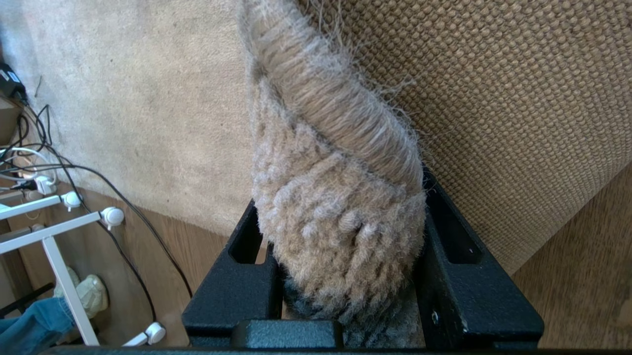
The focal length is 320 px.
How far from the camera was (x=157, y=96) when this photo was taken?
567 millimetres

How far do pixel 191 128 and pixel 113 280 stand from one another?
2.427ft

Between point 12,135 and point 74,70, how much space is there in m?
0.606

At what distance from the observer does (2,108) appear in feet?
3.080

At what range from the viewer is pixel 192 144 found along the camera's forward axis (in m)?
0.562

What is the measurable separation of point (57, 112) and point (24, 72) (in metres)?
0.166

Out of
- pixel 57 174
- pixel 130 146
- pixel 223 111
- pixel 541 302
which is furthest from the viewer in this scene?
pixel 57 174

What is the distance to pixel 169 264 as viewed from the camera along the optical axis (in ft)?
2.470

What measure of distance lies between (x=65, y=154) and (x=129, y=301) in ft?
1.553

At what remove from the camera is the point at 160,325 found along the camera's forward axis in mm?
880

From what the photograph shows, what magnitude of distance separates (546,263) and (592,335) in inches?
3.48

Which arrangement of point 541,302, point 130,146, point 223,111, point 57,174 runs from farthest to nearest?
1. point 57,174
2. point 130,146
3. point 223,111
4. point 541,302

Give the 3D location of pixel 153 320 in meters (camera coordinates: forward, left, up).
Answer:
(0.907, 0.460, -0.394)

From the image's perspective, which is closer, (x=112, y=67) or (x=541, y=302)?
(x=541, y=302)

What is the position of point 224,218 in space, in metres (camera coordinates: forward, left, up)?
(0.577, 0.162, -0.064)

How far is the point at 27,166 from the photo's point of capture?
3.377ft

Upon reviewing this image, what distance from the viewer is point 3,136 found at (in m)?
1.053

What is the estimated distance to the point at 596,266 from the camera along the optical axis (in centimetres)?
31.4

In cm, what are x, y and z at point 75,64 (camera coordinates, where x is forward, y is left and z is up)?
(69.3, 52.5, 26.2)

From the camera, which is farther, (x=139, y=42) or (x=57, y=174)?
(x=57, y=174)

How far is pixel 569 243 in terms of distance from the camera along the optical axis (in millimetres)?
321

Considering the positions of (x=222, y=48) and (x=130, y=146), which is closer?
(x=222, y=48)

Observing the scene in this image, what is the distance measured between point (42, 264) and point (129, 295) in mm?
830
